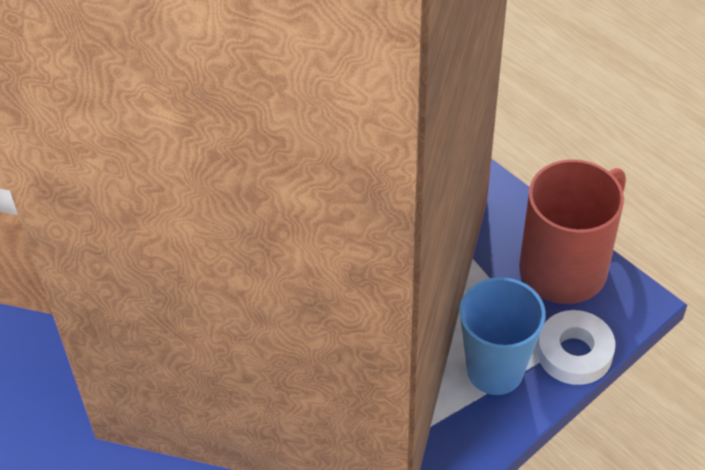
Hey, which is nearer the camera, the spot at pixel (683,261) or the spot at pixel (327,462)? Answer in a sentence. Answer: Between the spot at pixel (683,261) and the spot at pixel (327,462), the one that comes first in depth is the spot at pixel (327,462).
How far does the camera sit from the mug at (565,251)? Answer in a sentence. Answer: The mug at (565,251) appears at a camera distance of 1.22 m.
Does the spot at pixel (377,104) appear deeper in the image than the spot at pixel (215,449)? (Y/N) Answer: N.
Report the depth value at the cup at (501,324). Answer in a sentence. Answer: The image puts the cup at (501,324) at a depth of 1.22 m.
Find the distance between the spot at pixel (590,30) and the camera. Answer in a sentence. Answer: The spot at pixel (590,30) is at a depth of 2.37 m.
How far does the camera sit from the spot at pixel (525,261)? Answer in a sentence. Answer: The z-distance from the camera to the spot at pixel (525,261) is 1.28 m.
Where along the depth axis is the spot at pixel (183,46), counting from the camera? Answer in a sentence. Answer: From the lens, the spot at pixel (183,46) is about 0.76 m away.
